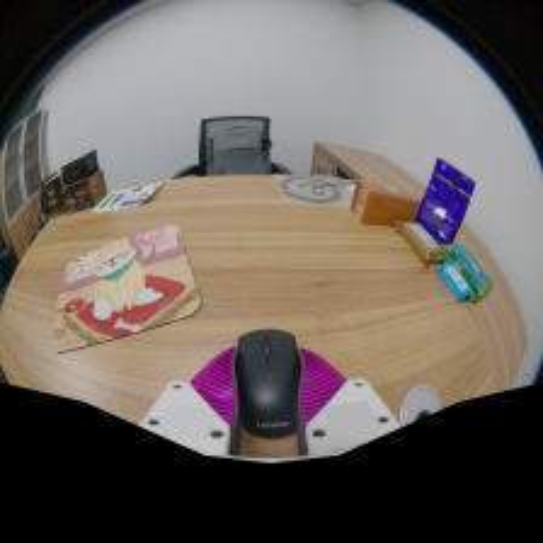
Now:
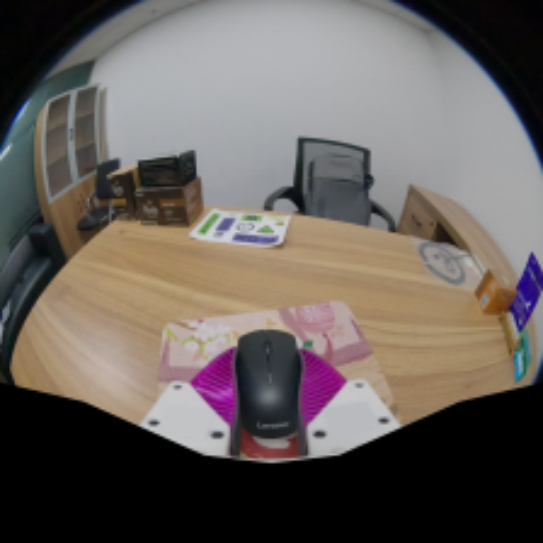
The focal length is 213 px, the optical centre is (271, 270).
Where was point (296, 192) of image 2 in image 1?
[201, 168]
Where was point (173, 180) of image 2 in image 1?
[82, 175]
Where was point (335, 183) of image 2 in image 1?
[233, 152]
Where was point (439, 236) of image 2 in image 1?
hidden
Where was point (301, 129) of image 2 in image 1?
[209, 112]
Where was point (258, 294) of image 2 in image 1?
[121, 233]
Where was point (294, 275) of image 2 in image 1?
[150, 216]
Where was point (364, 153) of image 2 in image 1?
[265, 122]
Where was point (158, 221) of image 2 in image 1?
[76, 208]
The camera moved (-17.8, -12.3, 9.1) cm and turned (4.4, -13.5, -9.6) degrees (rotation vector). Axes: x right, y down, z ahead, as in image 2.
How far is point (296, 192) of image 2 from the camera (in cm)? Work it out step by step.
In image 1: (201, 168)
Lens distortion: too large to triangulate
Estimated depth ≈ 111.0 cm
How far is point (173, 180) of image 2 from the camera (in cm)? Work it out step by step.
In image 1: (82, 175)
Lens distortion: too large to triangulate
Estimated depth ≈ 38.9 cm
